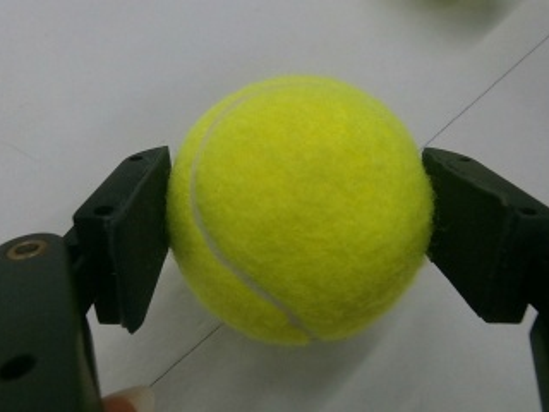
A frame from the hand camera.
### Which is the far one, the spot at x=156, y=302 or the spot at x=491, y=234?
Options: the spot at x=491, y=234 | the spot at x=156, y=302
the spot at x=156, y=302

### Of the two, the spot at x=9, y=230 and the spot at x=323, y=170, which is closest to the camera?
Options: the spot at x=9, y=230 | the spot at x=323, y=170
the spot at x=323, y=170

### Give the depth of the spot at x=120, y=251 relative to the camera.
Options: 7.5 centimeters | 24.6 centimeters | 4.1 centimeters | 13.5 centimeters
7.5 centimeters

